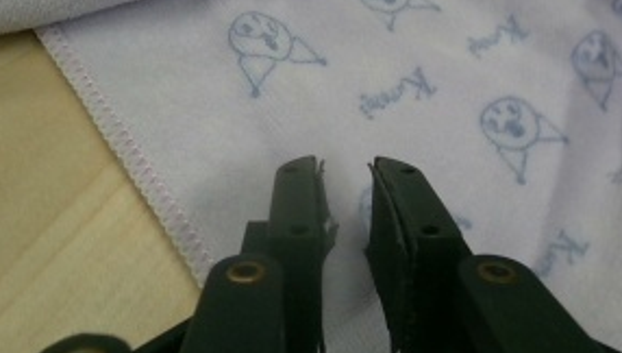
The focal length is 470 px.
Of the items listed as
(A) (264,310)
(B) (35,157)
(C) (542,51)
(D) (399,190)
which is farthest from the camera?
(C) (542,51)

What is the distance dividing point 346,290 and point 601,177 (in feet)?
0.337

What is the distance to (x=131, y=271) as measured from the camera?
0.321ft

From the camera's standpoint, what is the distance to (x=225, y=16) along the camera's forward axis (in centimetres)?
12.8

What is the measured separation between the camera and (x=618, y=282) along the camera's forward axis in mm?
123

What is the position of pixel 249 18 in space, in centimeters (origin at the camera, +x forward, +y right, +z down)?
(13.1, -1.7, -4.4)

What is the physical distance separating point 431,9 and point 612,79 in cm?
7.3

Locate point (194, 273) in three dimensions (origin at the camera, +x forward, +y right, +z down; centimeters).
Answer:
(8.9, -2.2, 1.8)

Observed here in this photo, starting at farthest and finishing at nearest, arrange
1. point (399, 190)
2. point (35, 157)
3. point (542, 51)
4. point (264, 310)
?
point (542, 51)
point (35, 157)
point (399, 190)
point (264, 310)

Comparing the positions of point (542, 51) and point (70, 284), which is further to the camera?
point (542, 51)

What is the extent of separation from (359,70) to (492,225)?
5.7cm

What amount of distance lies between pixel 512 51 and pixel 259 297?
0.147 metres

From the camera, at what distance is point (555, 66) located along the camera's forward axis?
0.173 meters

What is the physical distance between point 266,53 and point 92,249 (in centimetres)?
6.5

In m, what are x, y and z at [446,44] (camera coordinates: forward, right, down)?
(0.163, 0.047, -0.046)

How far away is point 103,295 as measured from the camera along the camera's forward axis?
0.098 metres

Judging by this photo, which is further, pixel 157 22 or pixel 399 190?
pixel 157 22

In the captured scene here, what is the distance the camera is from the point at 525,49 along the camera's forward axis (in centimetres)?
17.3

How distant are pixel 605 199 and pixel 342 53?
92mm

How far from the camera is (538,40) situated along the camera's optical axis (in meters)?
0.177

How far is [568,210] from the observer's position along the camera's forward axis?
14.0 centimetres

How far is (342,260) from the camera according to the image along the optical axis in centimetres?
10.1

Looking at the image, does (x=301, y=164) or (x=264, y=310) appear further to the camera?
(x=301, y=164)
